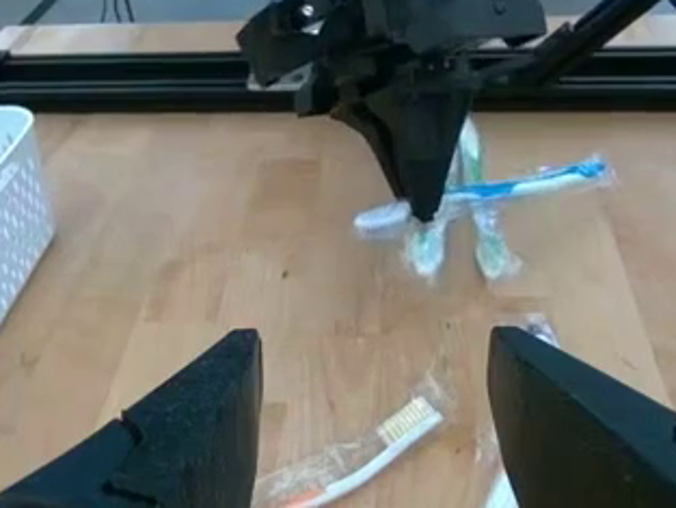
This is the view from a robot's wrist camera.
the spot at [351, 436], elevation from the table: 0.0 inches.
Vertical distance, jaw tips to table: 8.1 inches.
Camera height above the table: 11.5 inches.
